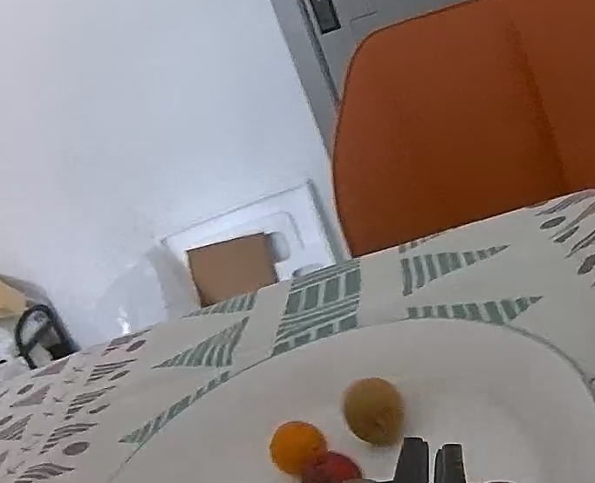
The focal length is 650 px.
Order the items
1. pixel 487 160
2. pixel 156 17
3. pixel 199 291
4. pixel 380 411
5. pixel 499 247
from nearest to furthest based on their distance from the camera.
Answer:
pixel 380 411 → pixel 499 247 → pixel 487 160 → pixel 156 17 → pixel 199 291

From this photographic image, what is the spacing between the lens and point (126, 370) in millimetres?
476

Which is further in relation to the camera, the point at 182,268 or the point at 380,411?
the point at 182,268

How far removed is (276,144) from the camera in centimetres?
169.4

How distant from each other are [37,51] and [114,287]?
704 millimetres

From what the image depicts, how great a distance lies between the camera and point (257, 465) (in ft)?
0.901

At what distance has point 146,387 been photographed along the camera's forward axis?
426 millimetres

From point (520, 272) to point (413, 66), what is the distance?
1.255ft

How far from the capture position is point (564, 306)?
12.01 inches

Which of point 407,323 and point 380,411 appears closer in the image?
point 380,411

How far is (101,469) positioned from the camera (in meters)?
0.349

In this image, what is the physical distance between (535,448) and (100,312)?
1.735 m

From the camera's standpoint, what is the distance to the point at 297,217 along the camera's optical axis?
1727mm

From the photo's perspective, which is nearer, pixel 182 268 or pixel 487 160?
pixel 487 160

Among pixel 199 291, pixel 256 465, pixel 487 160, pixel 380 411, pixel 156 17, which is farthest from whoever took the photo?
pixel 199 291

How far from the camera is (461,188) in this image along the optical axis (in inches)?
26.06

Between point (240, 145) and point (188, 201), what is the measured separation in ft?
0.722

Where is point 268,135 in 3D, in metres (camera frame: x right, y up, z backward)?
(-0.081, 0.275, -1.691)

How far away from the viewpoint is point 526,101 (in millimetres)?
675

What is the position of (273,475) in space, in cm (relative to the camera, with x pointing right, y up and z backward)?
(-1.3, -10.0, -26.9)

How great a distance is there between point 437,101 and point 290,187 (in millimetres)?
1066

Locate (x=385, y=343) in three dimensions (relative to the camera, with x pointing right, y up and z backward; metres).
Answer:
(0.039, -0.046, -0.286)

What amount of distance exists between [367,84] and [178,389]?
1.348 ft
